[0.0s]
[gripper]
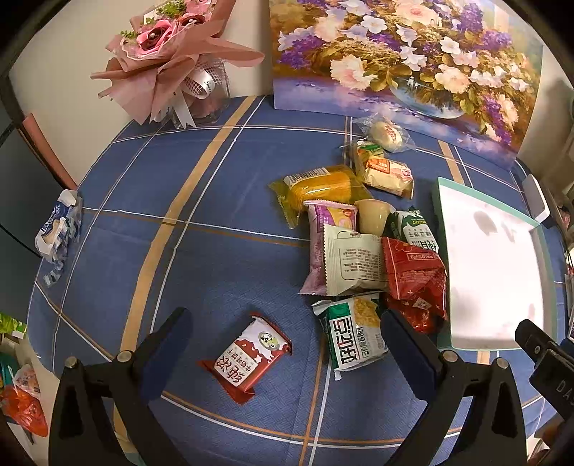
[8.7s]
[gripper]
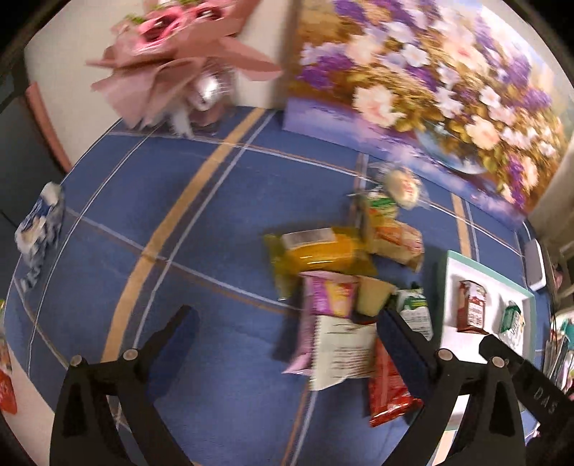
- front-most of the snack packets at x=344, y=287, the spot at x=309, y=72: snack packets at x=344, y=287
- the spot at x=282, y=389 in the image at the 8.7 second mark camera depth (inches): 7.3
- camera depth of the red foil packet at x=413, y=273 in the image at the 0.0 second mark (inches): 6.5
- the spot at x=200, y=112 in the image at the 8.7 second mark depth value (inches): 12.7
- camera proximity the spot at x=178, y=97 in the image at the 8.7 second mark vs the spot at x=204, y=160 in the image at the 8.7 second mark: spot at x=178, y=97 in the image at the 8.7 second mark
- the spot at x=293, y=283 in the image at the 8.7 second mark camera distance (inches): 8.5
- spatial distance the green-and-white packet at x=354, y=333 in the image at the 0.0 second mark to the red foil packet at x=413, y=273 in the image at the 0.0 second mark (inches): 2.9
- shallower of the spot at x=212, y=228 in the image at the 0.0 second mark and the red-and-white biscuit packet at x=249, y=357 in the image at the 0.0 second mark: red-and-white biscuit packet at x=249, y=357 in the image at the 0.0 second mark
